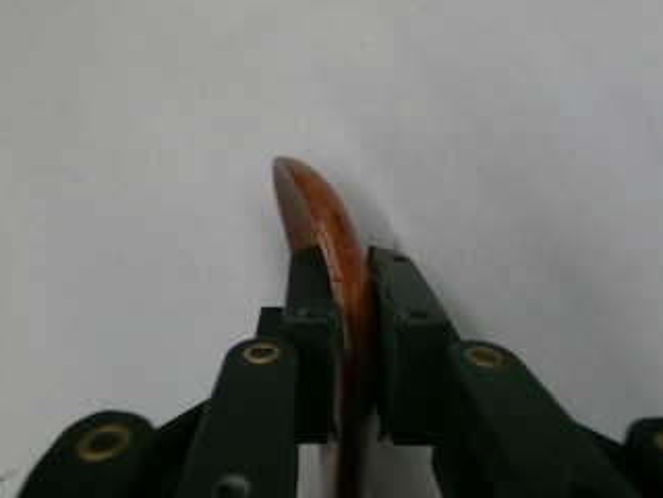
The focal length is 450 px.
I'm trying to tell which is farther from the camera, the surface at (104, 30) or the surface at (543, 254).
The surface at (104, 30).
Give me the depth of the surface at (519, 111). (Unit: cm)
12.6 cm.
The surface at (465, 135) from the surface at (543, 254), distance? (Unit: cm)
3.8 cm.
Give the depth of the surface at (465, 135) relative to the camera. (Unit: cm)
12.6 cm.
